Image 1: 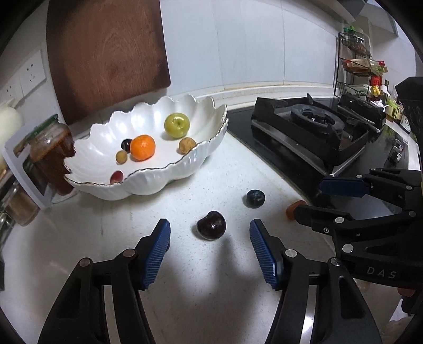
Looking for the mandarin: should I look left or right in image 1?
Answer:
left
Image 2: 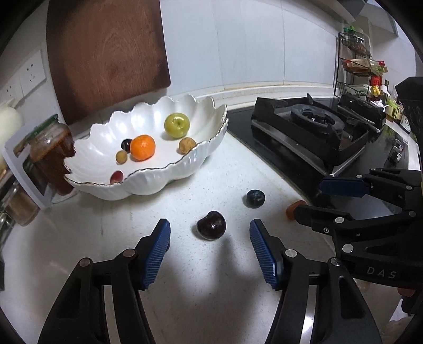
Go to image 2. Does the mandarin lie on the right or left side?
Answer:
left
